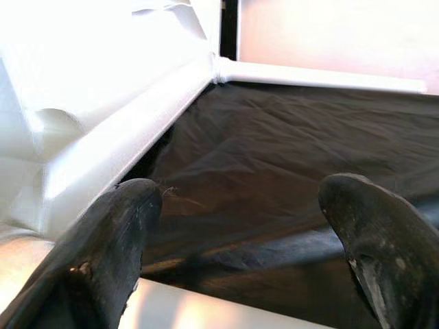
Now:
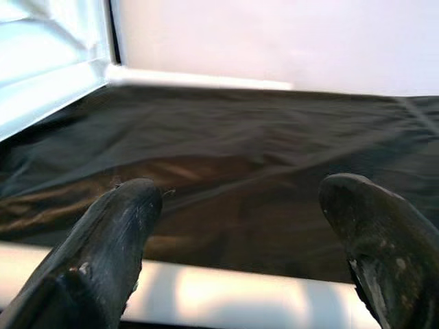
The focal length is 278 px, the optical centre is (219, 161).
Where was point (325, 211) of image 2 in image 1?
on the gripper
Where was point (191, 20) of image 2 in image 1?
[313, 9]
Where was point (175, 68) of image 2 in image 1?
[288, 60]
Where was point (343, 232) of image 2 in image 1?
on the gripper
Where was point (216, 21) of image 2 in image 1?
[343, 11]
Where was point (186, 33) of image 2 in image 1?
[305, 24]
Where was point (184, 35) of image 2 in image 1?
[304, 26]
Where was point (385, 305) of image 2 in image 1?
on the gripper
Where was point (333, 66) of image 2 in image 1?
out of view
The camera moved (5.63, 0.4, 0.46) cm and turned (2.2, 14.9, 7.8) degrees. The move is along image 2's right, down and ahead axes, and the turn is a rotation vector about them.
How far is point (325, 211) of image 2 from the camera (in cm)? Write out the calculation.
In image 1: it moves with the camera, so can't triangulate
Depth by eye ≈ 9.9 cm
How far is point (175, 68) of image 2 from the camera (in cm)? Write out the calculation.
In image 1: (288, 60)
Lens distortion: small
Without the rotation = (288, 60) rotated by (-2.2, -14.9, -7.8) degrees = (201, 71)
Disparity in x = 201 − 175 = 26 px
Pixels from centre = 201 − 219 = -18 px
Depth = (focal length × move right − pixels from centre × move ahead) ÷ disparity = (278 × 5.63 − (-18) × 0.46) ÷ 26 = (1565.14 − (-8.28)) ÷ 26 = 1573.42 ÷ 26 = 60.5 cm
